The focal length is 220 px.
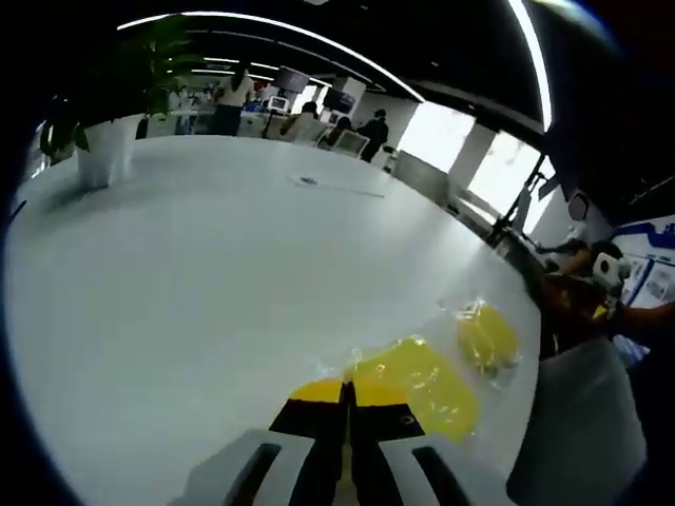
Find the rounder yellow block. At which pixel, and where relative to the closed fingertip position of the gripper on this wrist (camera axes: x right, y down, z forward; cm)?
(486, 337), offset (15.1, 1.7, 7.7)

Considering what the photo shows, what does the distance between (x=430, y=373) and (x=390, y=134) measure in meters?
6.011

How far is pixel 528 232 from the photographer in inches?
123.48

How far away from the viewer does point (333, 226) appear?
339mm

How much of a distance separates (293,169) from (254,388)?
0.535 meters

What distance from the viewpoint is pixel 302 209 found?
346 mm

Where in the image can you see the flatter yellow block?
(418, 382)

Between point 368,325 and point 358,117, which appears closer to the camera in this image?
point 368,325

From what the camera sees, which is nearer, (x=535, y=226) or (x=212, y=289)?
(x=212, y=289)

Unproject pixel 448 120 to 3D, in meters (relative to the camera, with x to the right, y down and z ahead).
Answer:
(2.295, -3.560, 3.860)

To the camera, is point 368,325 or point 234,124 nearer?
point 368,325

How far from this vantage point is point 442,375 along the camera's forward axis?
0.131 meters

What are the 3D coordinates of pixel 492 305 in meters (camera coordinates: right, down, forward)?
(0.270, 0.057, 0.358)

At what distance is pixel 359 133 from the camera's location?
118.43 inches

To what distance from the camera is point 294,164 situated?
56.2 centimetres

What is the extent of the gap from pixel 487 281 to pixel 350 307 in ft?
1.277

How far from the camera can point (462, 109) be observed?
346.7cm

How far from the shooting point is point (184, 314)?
0.134 metres

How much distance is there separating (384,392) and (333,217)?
31.5 centimetres

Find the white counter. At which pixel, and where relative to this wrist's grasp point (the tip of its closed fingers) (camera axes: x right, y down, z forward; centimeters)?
(211, 275), offset (-12.1, -5.0, 5.0)
